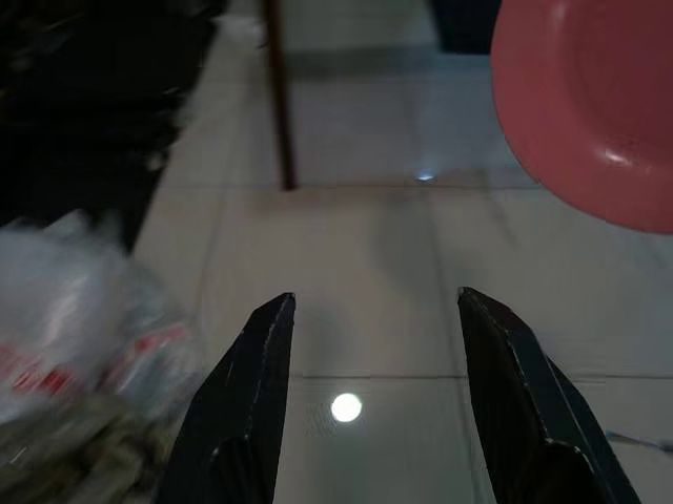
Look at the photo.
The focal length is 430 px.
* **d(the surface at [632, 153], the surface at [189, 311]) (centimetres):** 84
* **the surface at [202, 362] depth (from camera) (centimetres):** 84
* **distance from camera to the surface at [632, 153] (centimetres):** 24
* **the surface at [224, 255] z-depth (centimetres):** 98
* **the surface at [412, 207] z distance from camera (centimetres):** 109
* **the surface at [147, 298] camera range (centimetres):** 86
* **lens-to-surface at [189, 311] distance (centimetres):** 90
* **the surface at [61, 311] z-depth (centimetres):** 66
